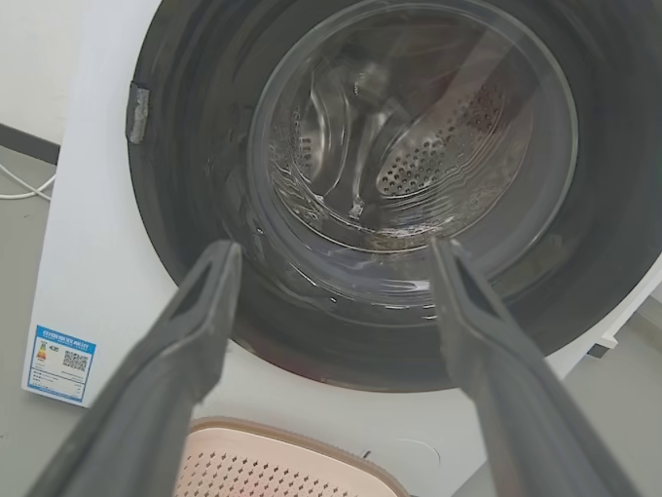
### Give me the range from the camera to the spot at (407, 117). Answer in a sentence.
The camera's distance to the spot at (407, 117) comes out to 47.2 centimeters.

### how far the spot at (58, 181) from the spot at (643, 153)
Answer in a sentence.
Going straight from the spot at (58, 181) to the spot at (643, 153) covers 53.4 centimeters.

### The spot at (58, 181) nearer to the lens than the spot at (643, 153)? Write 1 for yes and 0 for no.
0

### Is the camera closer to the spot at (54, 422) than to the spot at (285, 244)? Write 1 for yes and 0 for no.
0

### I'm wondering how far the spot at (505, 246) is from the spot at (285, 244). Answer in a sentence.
The Euclidean distance from the spot at (285, 244) to the spot at (505, 246) measures 23.7 centimeters.

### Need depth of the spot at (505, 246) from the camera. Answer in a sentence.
The spot at (505, 246) sits 51.5 centimeters from the camera.

